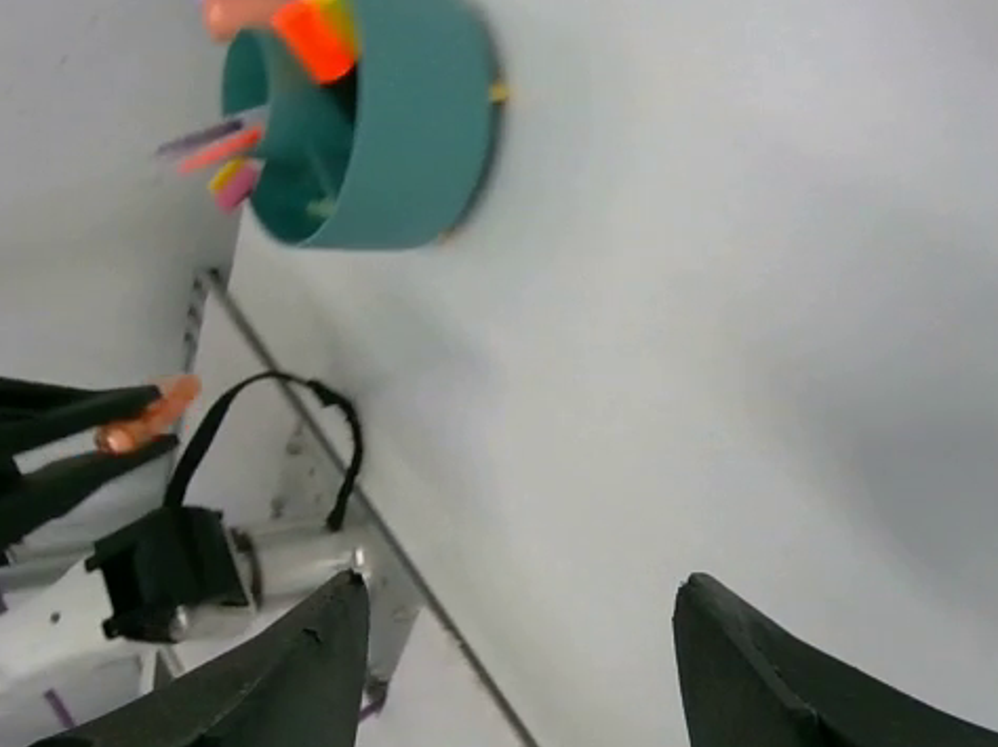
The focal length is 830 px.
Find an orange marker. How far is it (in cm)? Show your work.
Pixel: (127, 436)
Edge pixels: (104, 452), (199, 382)
Size in pixels = sqrt((199 - 104)**2 + (452 - 382)**2) = 118 px
Physical size ~ 4.4 cm
Depth = focal length * physical size / size in pixels = 830 * 4.4 / 118 = 30.9 cm
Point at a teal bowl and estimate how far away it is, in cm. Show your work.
Pixel: (380, 169)
Edge pixels: (221, 97), (495, 106)
Size in pixels = sqrt((495 - 221)**2 + (106 - 97)**2) = 274 px
Physical size ~ 14.4 cm
Depth = focal length * physical size / size in pixels = 830 * 14.4 / 274 = 43.6 cm
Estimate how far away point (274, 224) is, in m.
0.471
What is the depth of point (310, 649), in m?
0.108
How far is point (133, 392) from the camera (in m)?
0.307
